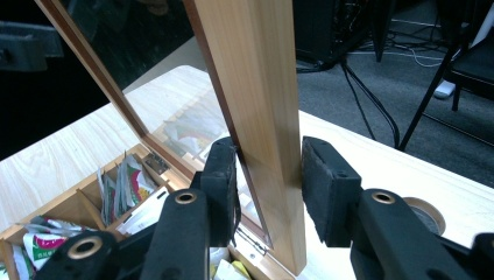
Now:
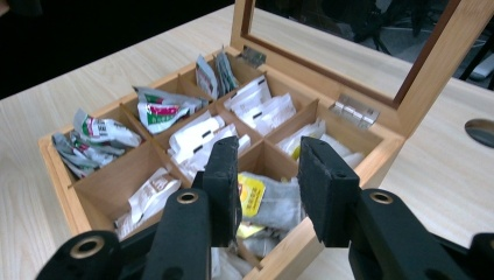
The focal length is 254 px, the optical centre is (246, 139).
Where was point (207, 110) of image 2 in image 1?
hidden
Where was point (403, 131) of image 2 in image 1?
[292, 269]
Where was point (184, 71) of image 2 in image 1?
[84, 185]
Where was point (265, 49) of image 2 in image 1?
[167, 154]
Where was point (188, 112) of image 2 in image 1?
hidden
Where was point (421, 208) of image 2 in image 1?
out of view
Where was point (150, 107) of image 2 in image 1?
[36, 240]
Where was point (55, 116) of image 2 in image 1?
out of view
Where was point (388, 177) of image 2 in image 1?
out of view
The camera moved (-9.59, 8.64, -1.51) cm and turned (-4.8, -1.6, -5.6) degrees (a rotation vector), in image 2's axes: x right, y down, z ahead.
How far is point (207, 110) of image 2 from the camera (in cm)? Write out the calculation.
Same point in image 1: hidden, so can't triangulate
Depth ≈ 24.4 cm
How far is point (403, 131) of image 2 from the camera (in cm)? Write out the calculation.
Same point in image 1: (292, 269)
Lens distortion: small
Without the rotation = (292, 269) rotated by (4.8, 1.6, 5.6) degrees = (286, 248)
Shift in x = 286 - 403 = -117 px
Pixels from centre = 286 - 246 = 40 px
Depth = (focal length · move right - pixels from centre · move ahead) / shift = (254 · (-9.59) - 40 · (-1.51)) / (-117) = (-2435.86 - (-60.4)) / (-117) = -2375.46 / (-117) = 20.3 cm
